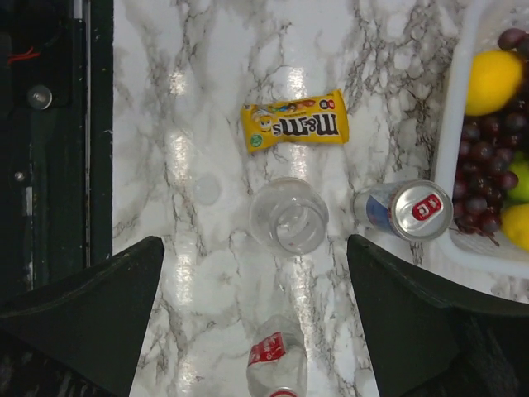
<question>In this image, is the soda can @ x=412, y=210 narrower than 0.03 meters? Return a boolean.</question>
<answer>False</answer>
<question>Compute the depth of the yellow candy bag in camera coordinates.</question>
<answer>0.376 meters.</answer>
